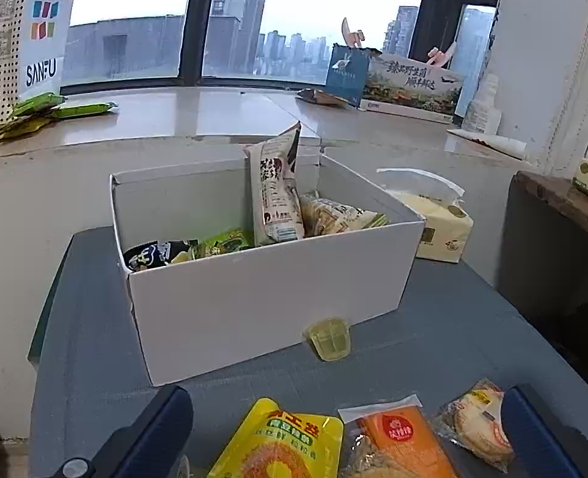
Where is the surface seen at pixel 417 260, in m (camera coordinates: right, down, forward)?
(0.181, 0.030, 0.534)

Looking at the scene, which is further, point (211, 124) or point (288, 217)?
point (211, 124)

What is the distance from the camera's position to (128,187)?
1.321 feet

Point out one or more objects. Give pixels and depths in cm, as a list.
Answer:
- table [478, 343]: 38.5 cm
- jelly cup [326, 337]: 34.5 cm
- yellow snack pouch [271, 477]: 20.5 cm

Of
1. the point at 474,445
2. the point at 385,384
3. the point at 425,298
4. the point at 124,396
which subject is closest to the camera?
the point at 474,445

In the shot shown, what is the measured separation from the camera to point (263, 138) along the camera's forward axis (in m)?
0.545

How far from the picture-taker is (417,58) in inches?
42.94

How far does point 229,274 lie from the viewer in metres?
0.277

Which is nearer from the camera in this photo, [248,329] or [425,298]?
[248,329]

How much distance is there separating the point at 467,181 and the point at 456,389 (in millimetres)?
497

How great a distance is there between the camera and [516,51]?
750 mm

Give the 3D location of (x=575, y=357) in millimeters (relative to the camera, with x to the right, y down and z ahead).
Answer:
(1031, 421, 1053)

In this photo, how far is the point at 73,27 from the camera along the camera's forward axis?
78.3 cm

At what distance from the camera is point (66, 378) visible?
28.3 cm

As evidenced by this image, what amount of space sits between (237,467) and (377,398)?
0.151 m

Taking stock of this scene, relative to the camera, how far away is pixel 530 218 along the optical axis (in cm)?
81.8

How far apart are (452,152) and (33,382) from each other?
0.942m

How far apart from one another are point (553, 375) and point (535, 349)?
4.7cm
